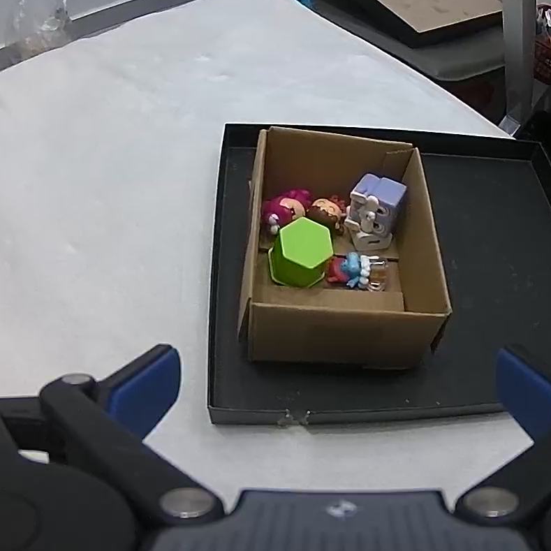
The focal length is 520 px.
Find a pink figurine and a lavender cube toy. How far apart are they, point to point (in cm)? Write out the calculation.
Pink figurine: at (282, 210), depth ≈ 47.6 cm
Lavender cube toy: at (379, 197), depth ≈ 46.9 cm
Difference in the image plane ≈ 8.9 cm
Depth difference = 47.6 − 46.9 = 0.7 cm
Total distance = √(difference in the image plane² + depth difference²) = √(8.9² + 0.7²) = 8.9 cm
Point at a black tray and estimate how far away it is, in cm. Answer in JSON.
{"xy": [522, 276], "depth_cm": 52.9}
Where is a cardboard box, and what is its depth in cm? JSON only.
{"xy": [390, 327], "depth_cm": 37.3}
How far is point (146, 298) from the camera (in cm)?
44.6
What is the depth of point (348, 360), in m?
0.408
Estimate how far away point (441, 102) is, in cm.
71.1
